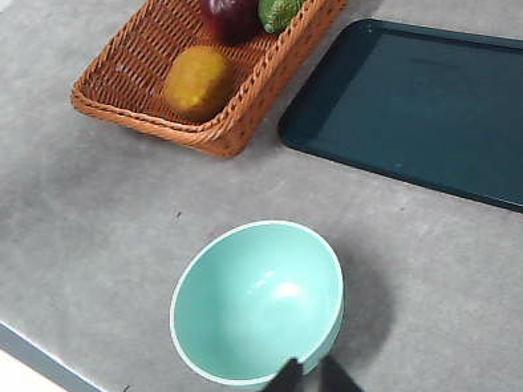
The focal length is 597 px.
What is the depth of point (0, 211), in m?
0.595
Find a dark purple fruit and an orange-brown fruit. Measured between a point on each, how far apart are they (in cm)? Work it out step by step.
Dark purple fruit: at (228, 7), depth ≈ 57.9 cm
Orange-brown fruit: at (198, 78), depth ≈ 53.2 cm
Offset across the image ≈ 8.4 cm
Depth offset = 57.9 − 53.2 = 4.7 cm
Straight-line distance = √(offset across the image² + depth offset²) = √(8.4² + 4.7²) = 9.6 cm
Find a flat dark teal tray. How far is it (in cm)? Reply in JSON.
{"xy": [464, 115], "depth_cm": 49.1}
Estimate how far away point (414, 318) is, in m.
0.412
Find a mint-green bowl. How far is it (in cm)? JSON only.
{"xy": [259, 302], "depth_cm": 44.4}
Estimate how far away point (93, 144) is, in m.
0.613
